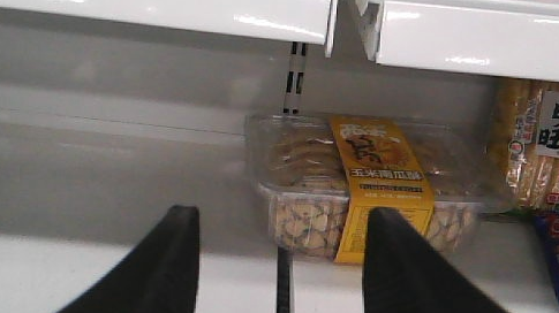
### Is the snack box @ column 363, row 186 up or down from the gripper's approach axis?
Move the gripper down.

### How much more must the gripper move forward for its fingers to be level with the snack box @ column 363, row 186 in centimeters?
Approx. 33.0 centimeters.

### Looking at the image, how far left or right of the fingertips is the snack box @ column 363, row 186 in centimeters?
That's 6.8 centimeters to the right.

